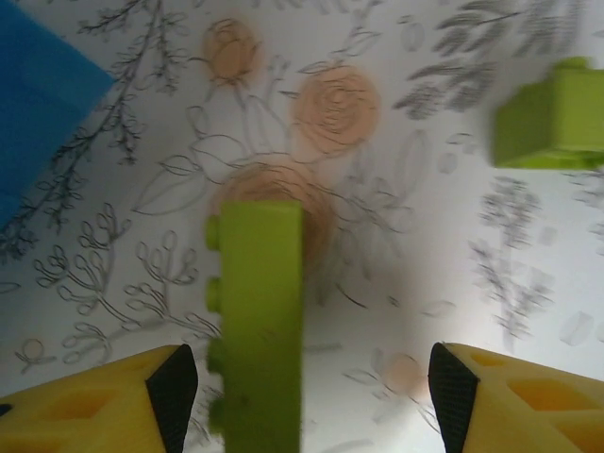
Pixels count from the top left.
<question>In the image from the wrist camera, what shift lines the gripper up on the blue bin seen at (51, 87)?
[A] right by 6 centimeters and down by 6 centimeters [B] left by 6 centimeters and down by 6 centimeters [C] left by 6 centimeters and up by 6 centimeters [D] right by 6 centimeters and up by 6 centimeters</question>
<answer>C</answer>
<question>How far forward along the tool axis does the blue bin seen at (51, 87) sit relative to the gripper's fingertips? Use centimetres.</question>
<answer>2 centimeters</answer>
<question>Looking at the wrist camera feed, what's the up/down separation between the green lego seen at (257, 235) and the gripper's pointing line?
[A] up by 3 centimeters [B] down by 3 centimeters</question>
<answer>A</answer>
<question>How far past the fingertips, in the pointing direction, is the green lego seen at (257, 235)? Use centimetres.</question>
<answer>1 centimeter</answer>
